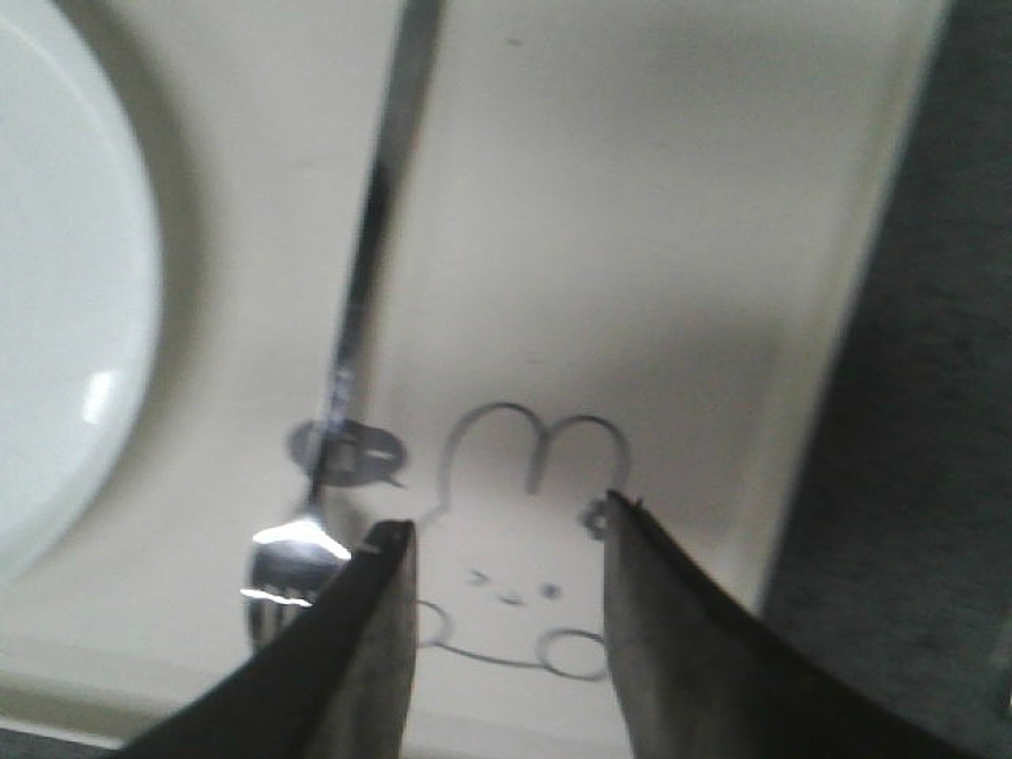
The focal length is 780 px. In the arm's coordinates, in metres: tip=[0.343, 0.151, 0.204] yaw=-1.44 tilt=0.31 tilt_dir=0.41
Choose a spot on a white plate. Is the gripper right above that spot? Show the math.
White plate: at (79, 241)
Going straight down, the gripper lands at: (546, 460)
Offset right in the image ≈ -0.116 m
Offset up in the image ≈ 0.060 m
Image right, in the arm's axes = (cos(yaw), sin(yaw)) = (cos(-1.44), sin(-1.44)) = (0.130, -0.991)
Image up, in the arm's axes = (-sin(yaw), cos(yaw)) = (0.991, 0.130)
Move = offset right × image right + offset up × image up = -0.116 × (0.130, -0.991) + 0.060 × (0.991, 0.130) = (0.044, 0.123) m
Target = tip + move = (0.343, 0.151) + (0.044, 0.123) = (0.387, 0.274) m
Length of the move = √(0.044² + 0.123²) = 0.131 m
Lined up (within 0.02 m)? 0.131 ≥ 0.02, so no
